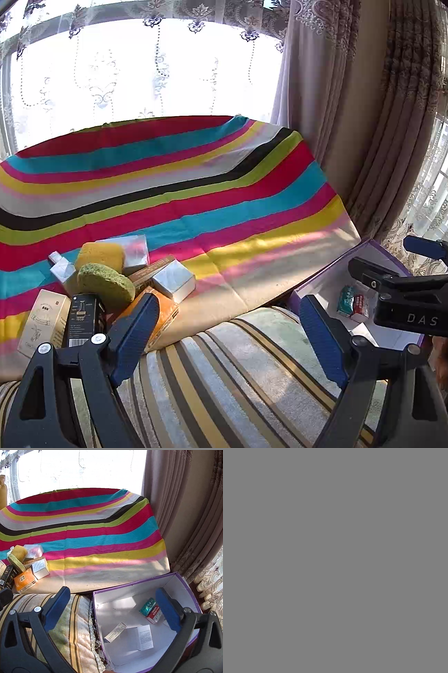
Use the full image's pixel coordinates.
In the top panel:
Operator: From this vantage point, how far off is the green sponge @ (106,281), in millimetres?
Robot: About 204 mm.
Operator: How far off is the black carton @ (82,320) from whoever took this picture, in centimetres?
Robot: Somewhere near 18.6 cm.
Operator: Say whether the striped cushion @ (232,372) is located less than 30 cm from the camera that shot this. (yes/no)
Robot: Yes.
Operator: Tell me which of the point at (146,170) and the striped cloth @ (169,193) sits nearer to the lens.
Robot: Pretty sure it's the striped cloth @ (169,193).
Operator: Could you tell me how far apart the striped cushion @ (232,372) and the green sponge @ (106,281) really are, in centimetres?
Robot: Looks like 16.1 cm.
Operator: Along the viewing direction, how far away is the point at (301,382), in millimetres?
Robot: About 128 mm from the camera.
